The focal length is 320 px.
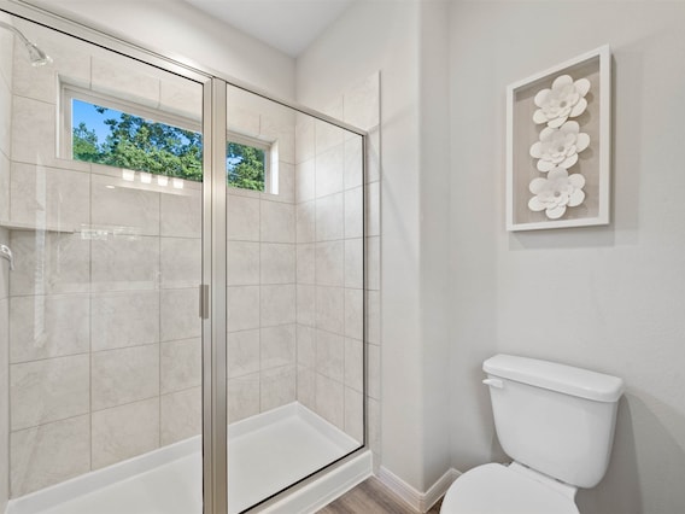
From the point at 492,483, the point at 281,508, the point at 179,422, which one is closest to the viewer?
the point at 492,483

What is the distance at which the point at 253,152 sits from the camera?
1.66 meters

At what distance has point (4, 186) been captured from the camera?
110 centimetres

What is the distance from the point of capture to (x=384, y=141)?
163 centimetres

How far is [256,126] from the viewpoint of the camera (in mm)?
1590

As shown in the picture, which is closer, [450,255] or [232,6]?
[450,255]

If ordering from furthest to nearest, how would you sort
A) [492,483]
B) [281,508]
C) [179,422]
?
[179,422], [281,508], [492,483]

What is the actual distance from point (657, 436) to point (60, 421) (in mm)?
2318

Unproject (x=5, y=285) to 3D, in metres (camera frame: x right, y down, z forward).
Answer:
(-1.23, 0.10, 1.17)

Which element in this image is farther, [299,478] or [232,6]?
[232,6]

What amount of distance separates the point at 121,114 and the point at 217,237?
0.78 m

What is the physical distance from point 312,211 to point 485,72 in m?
1.10

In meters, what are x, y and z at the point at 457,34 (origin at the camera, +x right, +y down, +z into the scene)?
(0.57, -1.10, 1.56)

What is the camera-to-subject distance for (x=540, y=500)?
977 mm

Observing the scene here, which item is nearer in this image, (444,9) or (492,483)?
(492,483)

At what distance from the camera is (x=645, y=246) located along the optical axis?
1.05 meters

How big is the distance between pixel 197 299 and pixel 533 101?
164cm

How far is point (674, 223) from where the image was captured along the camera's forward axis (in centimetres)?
100

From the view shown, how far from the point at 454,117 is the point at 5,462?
2343mm

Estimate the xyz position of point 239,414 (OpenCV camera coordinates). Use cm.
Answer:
(-51, 78, 158)

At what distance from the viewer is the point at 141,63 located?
3.80ft

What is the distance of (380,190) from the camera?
1651 mm

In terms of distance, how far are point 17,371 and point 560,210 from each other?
2207 mm
